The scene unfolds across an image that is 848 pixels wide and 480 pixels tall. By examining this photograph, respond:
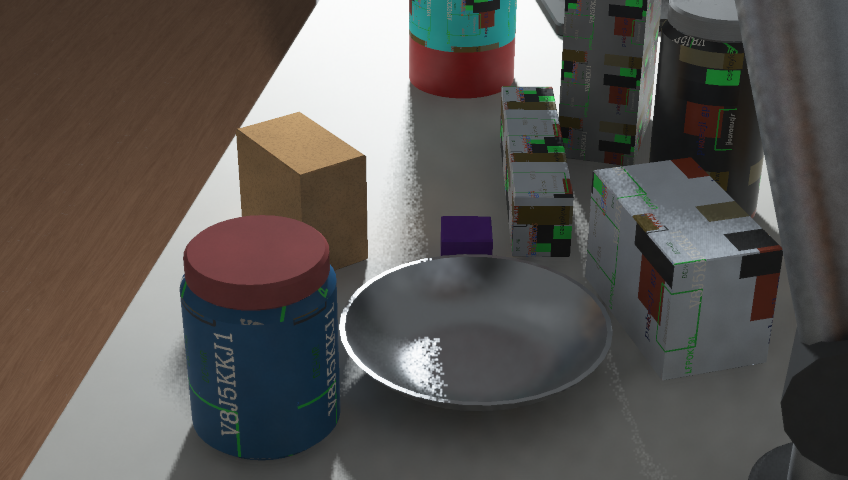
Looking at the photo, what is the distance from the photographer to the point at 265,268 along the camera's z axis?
699 mm

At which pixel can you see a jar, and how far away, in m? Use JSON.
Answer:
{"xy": [261, 336], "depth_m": 0.695}

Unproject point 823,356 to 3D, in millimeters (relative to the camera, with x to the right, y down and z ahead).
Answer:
(170, 50, 599)

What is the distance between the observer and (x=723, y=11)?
88.7 cm

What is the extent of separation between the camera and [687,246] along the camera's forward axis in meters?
0.783

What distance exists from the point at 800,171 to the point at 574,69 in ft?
1.481

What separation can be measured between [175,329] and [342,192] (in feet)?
0.440

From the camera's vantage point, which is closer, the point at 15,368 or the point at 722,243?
the point at 722,243

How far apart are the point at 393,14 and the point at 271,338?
26.06 inches

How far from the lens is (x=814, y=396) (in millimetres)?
608

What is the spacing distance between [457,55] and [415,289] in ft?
1.053

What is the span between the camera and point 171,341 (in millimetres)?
837

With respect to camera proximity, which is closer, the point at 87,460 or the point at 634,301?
the point at 87,460

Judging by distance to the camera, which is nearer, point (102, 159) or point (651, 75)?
point (651, 75)

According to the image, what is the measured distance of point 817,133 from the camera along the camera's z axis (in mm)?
562

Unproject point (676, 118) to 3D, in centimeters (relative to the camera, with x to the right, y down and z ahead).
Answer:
(16.4, -7.9, 91.5)

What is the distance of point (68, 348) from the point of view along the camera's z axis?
2.255 meters

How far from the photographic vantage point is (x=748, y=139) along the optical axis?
0.915 meters
